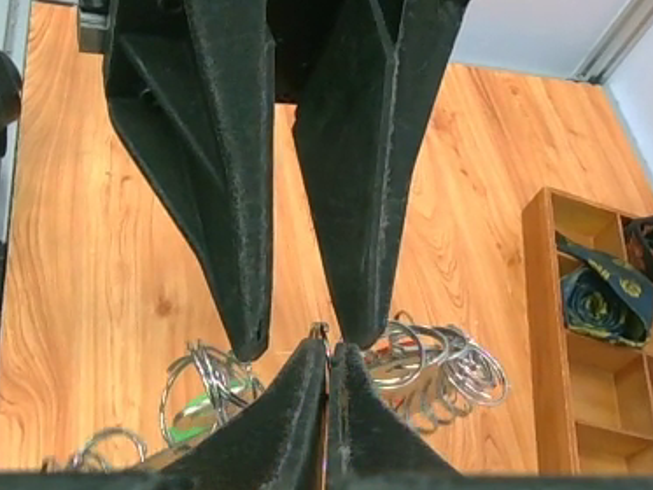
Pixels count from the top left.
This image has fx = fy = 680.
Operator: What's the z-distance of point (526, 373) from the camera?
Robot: About 61.1 cm.
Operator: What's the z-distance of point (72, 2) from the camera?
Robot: About 76.2 cm.
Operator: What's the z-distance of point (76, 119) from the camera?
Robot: About 62.5 cm.
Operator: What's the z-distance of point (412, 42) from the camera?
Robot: About 14.7 cm.
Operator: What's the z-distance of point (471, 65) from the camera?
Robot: About 93.6 cm.
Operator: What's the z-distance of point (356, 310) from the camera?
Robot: About 16.0 cm.
